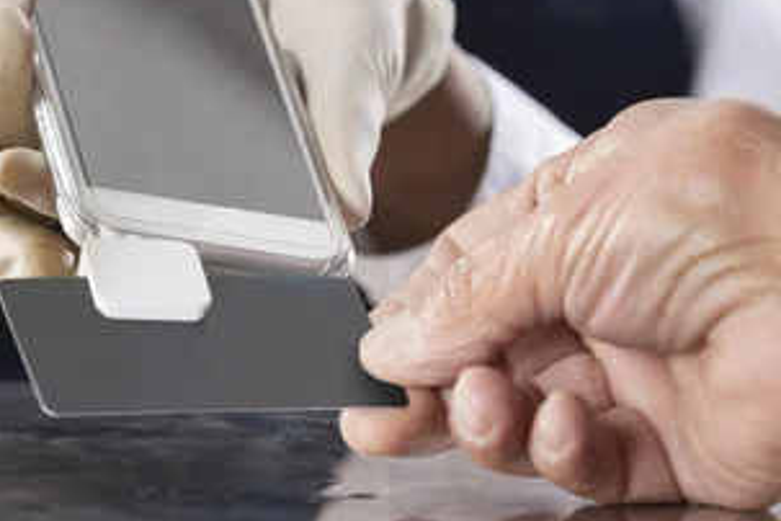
**Question:** Which would be longer on a tape measure, the grey credit card at (204, 354) or the white plastic casing at (145, 279)?
**Answer:** The grey credit card is the bigger object.

**Question:** Estimate the camera's range to the white plastic casing at (145, 279).
**Answer:** Somewhere near 59.5 centimeters.

